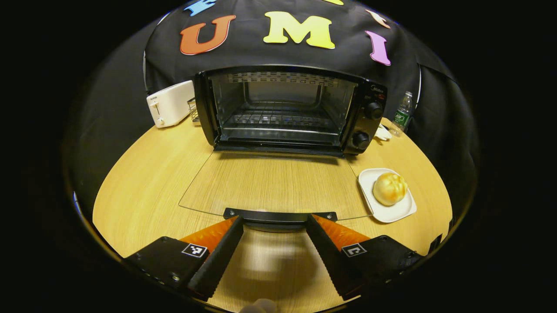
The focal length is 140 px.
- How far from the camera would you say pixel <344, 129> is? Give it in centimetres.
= 23.3
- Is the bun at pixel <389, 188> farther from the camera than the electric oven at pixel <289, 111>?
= no
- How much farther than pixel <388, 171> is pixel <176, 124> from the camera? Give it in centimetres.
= 14.6
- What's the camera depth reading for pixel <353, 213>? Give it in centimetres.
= 18.3
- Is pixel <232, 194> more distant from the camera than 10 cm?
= yes
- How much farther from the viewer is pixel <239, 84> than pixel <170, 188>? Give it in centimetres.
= 10.3
